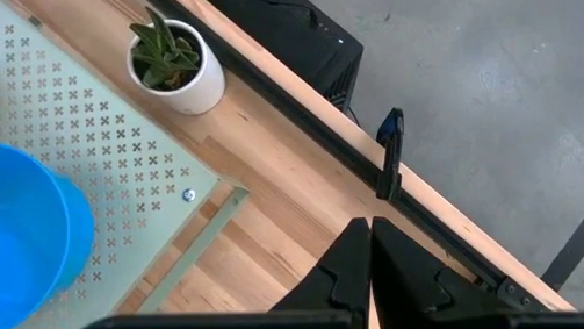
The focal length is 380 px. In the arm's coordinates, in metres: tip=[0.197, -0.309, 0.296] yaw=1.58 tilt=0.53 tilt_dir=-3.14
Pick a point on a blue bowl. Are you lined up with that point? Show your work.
Blue bowl: at (23, 208)
Going straight down, the gripper lands at: (346, 234)
Offset right in the picture ≈ -0.236 m
Offset up in the picture ≈ 0.017 m
Picture right, in the arm's axes = (cos(yaw), sin(yaw)) = (cos(1.58), sin(1.58)) = (-0.009, 1.000)
Picture up, in the arm's axes = (-sin(yaw), cos(yaw)) = (-1.000, -0.009)
Move = offset right * picture right + offset up * picture up = -0.236 * (-0.009, 1.000) + 0.017 * (-1.000, -0.009) = (-0.015, -0.236) m
Goal = tip + move = (0.197, -0.309) + (-0.015, -0.236) = (0.182, -0.545) m
Distance to move = sqrt((-0.015)^2 + (-0.236)^2) = 0.236 m
Lined up (within 0.02 m)? 0.236 >= 0.02, so no
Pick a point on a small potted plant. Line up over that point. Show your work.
Small potted plant: at (175, 70)
Going straight down, the gripper lands at: (346, 234)
Offset right in the picture ≈ -0.163 m
Offset up in the picture ≈ 0.152 m
Picture right, in the arm's axes = (cos(yaw), sin(yaw)) = (cos(1.58), sin(1.58)) = (-0.009, 1.000)
Picture up, in the arm's axes = (-sin(yaw), cos(yaw)) = (-1.000, -0.009)
Move = offset right * picture right + offset up * picture up = -0.163 * (-0.009, 1.000) + 0.152 * (-1.000, -0.009) = (-0.151, -0.164) m
Goal = tip + move = (0.197, -0.309) + (-0.151, -0.164) = (0.046, -0.473) m
Distance to move = sqrt((-0.151)^2 + (-0.164)^2) = 0.223 m
Lined up to begin with (within 0.02 m)? 0.223 >= 0.02, so no
